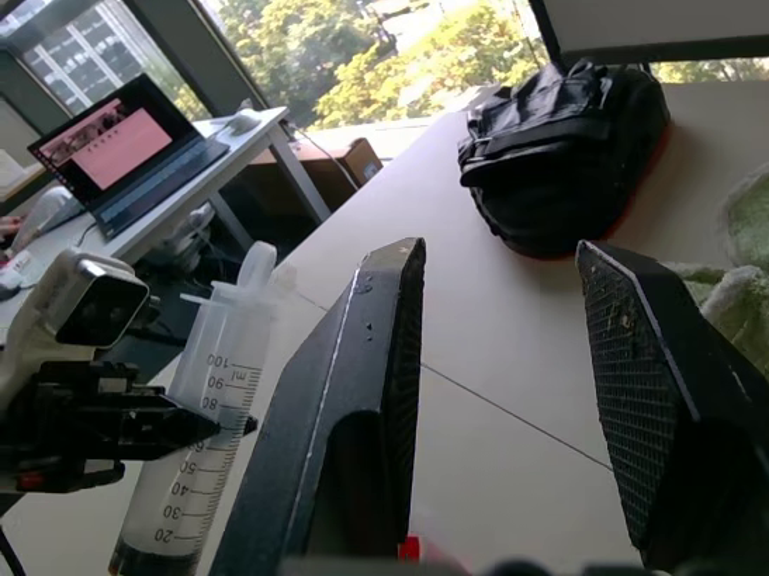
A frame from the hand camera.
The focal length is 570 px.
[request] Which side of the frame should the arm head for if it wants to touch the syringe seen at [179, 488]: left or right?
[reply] Left
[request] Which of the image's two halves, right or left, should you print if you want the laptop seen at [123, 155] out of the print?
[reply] Right
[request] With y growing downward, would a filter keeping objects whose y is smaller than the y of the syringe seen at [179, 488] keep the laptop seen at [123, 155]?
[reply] Yes
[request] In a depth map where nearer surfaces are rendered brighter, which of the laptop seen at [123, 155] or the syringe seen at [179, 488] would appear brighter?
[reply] The syringe
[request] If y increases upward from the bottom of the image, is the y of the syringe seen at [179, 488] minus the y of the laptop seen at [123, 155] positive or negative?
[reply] Negative
